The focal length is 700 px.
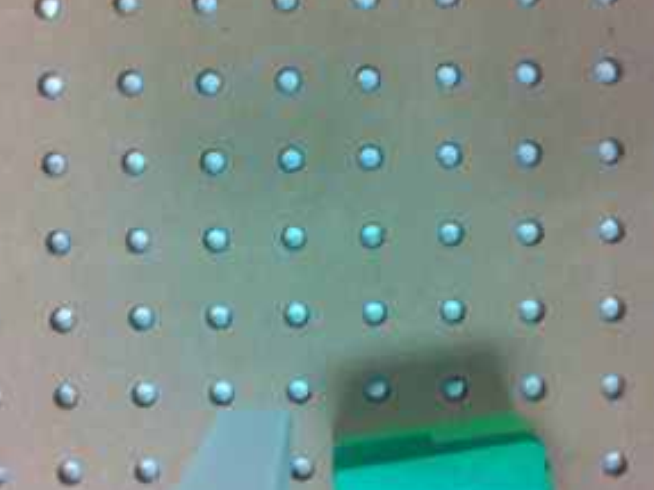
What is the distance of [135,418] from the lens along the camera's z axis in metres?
0.220

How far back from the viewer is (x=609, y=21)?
213 mm

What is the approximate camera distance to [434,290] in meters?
0.217

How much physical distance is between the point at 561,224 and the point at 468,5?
72mm

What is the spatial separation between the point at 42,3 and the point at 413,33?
0.372 ft

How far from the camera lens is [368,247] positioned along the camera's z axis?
0.712 ft

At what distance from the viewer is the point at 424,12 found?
213 millimetres

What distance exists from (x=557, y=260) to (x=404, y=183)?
0.173 feet

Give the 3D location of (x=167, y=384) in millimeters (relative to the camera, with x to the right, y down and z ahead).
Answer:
(-50, 43, 219)

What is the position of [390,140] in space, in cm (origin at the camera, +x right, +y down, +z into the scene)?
(2.0, -3.2, 21.5)

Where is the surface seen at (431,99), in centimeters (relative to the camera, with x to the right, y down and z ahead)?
(3.2, -4.5, 21.4)

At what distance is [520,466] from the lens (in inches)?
7.43

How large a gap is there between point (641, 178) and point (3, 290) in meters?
0.199

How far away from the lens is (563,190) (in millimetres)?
215

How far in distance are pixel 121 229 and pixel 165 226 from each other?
0.013 meters

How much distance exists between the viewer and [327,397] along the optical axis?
21.9 centimetres

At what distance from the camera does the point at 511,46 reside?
0.213 metres

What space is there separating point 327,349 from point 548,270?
0.238 feet
